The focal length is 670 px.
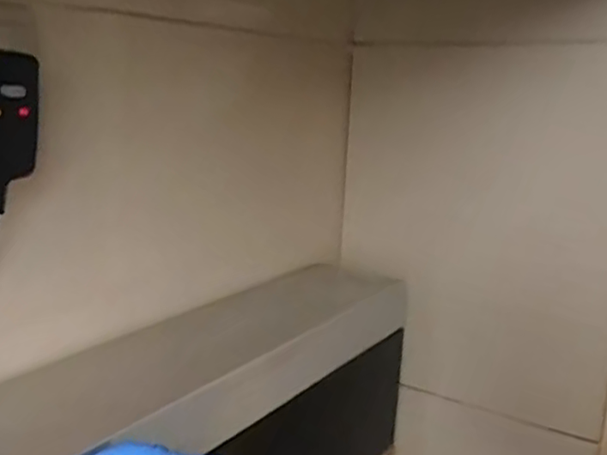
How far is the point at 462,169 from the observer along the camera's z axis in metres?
1.13

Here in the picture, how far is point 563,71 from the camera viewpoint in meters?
0.78

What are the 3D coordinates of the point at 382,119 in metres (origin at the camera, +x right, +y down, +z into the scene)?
(0.128, -0.175, 1.093)

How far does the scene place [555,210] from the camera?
1.22 m

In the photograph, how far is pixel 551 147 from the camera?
101.7 centimetres

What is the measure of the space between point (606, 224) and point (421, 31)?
24.46 inches

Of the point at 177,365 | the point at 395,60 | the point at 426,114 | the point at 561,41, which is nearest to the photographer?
the point at 177,365

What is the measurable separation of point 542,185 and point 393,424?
1.734 ft

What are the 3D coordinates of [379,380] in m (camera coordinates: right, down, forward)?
(0.091, 0.184, 0.806)

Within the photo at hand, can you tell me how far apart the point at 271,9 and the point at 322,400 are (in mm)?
574

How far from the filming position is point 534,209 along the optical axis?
3.968 ft

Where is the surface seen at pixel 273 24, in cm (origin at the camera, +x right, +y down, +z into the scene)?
(-4.7, -31.4, 103.5)

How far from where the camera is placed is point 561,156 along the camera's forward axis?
1.05 metres

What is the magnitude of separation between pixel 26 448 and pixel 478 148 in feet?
2.73

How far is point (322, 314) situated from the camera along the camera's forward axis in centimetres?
65.5

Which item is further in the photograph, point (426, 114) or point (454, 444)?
point (426, 114)

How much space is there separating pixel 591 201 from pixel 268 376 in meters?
0.83

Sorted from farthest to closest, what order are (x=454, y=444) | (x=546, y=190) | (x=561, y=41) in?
1. (x=546, y=190)
2. (x=454, y=444)
3. (x=561, y=41)

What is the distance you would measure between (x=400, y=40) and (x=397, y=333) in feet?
1.22

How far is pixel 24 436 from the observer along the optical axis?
0.41 metres

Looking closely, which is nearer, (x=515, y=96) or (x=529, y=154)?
(x=515, y=96)

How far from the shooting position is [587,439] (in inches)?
29.21

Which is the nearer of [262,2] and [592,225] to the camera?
[262,2]
